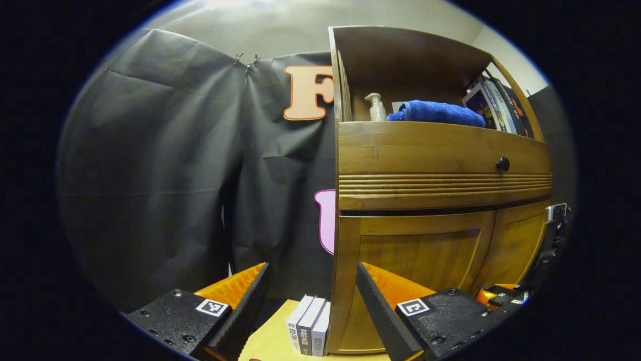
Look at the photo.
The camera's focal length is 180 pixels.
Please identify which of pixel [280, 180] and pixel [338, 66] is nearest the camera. pixel [338, 66]
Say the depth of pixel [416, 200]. ~222 millimeters
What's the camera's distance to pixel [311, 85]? ~652 millimeters
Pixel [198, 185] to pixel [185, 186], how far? ~41 millimeters
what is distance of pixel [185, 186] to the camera ~377 millimeters
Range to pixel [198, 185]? ~410 millimeters
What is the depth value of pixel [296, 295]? ~620 millimeters
